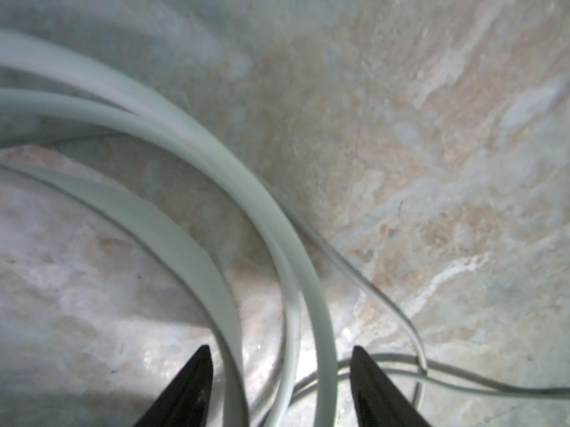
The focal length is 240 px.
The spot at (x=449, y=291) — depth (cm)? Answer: 12.4 centimetres.
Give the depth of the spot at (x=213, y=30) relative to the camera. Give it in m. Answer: 0.089 metres.
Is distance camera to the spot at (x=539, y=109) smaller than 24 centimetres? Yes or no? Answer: Yes.
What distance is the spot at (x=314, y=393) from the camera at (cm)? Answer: 11.9 centimetres.
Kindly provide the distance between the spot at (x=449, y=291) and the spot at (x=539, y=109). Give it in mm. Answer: 91 millimetres.
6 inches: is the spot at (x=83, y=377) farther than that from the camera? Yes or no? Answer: No.
